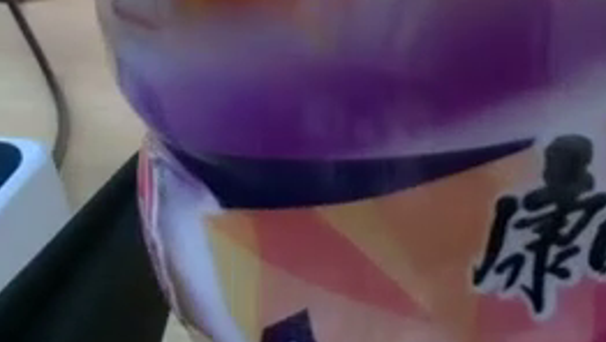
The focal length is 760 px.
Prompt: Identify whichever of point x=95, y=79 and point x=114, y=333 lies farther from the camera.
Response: point x=95, y=79

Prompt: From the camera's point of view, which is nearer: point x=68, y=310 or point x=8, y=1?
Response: point x=68, y=310

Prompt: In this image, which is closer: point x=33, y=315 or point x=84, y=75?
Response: point x=33, y=315

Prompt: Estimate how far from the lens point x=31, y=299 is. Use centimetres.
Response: 9.0 cm

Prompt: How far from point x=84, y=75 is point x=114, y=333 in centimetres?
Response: 35.7 cm

